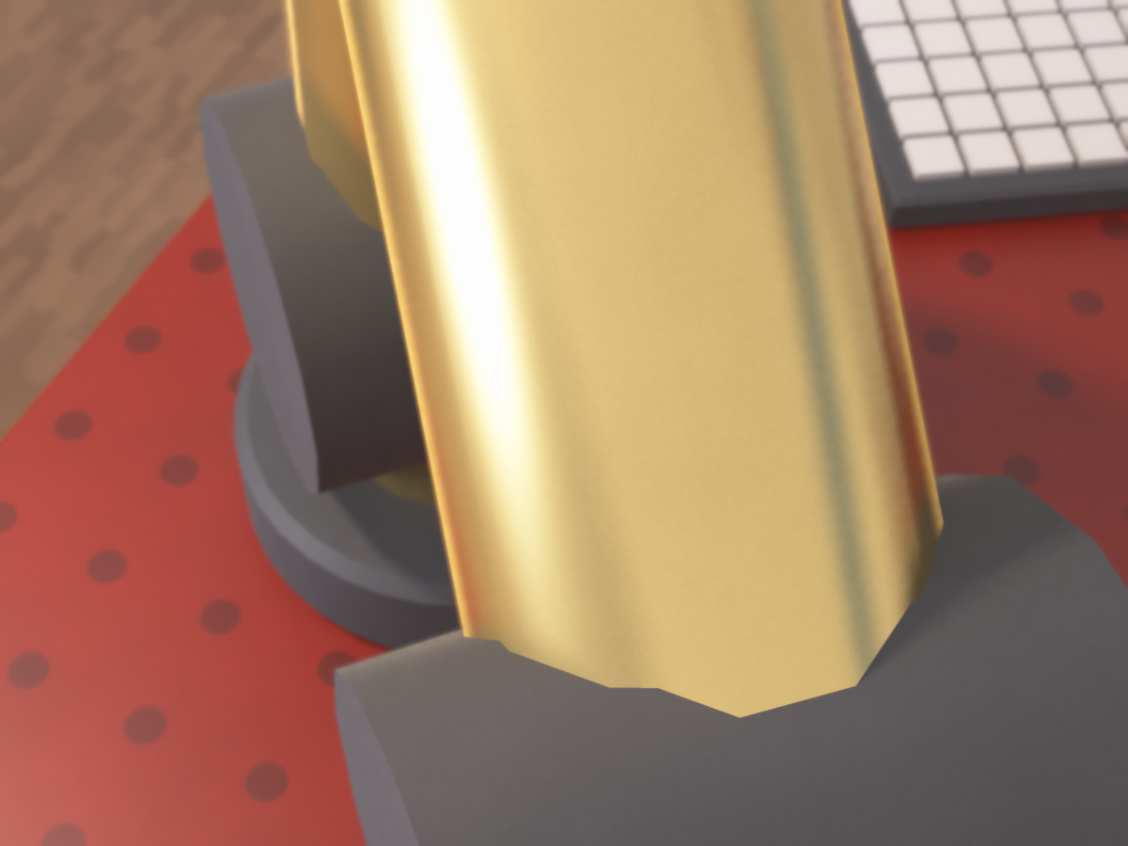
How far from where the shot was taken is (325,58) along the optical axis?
36.3cm

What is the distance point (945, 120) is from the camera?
605 millimetres

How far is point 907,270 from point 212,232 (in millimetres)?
229

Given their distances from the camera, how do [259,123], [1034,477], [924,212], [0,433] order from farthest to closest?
[0,433], [924,212], [1034,477], [259,123]

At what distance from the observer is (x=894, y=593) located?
254 millimetres

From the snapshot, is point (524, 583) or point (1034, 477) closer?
point (524, 583)

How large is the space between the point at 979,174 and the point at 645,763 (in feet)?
1.29

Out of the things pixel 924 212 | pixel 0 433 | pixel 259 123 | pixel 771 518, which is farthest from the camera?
pixel 0 433

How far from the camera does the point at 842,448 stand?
251 mm

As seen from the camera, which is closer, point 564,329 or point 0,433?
point 564,329

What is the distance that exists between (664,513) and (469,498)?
33mm

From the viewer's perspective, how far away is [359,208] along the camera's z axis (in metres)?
0.39

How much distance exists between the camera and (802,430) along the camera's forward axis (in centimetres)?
24.7

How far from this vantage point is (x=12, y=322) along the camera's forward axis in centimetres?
133.9

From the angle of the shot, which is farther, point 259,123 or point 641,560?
point 259,123

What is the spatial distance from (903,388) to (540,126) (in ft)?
0.23

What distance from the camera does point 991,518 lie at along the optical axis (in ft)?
0.89

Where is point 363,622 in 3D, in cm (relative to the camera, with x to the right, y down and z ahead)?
(-5.4, 5.4, 48.0)

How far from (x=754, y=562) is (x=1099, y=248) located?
385mm

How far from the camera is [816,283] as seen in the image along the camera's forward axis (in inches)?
9.91

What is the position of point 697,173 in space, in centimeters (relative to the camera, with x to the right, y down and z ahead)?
(1.9, -3.5, 24.5)

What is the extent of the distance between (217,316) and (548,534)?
0.33 meters

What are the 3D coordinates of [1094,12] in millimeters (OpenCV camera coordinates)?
(191, -148, 638)
